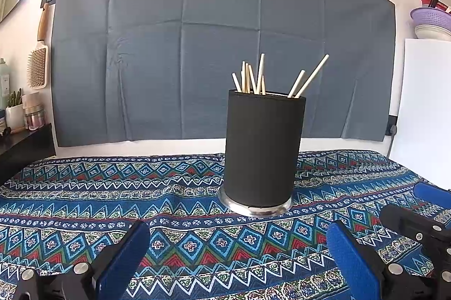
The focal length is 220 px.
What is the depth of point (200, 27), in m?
0.473
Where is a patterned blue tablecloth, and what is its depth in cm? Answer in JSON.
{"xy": [202, 267], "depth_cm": 20.6}
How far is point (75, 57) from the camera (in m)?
0.410
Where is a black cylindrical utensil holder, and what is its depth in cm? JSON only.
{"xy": [262, 150], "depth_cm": 27.2}
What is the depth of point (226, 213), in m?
0.301
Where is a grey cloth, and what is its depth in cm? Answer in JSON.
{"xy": [224, 43], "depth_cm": 50.4}
